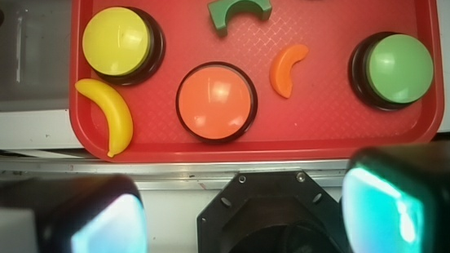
[request] Which side of the photo is the yellow button @ [120, 43] not on, left or right?
[reply] right
[request] Which is nearer to bumping into the bottom border of the picture: the yellow button @ [120, 43] or the orange button @ [217, 100]?
[reply] the orange button
[request] The arm must reach the green button @ [397, 68], starting from the yellow banana; which direction across the image is that, right or left?
[reply] right
[request] Which way would you flick the yellow banana, right or left from the camera's view, to widen its gap to the green button @ [397, 68]?
[reply] left
[request] Which half of the photo should I crop off to remove the yellow button @ [120, 43], right or left?
[reply] left
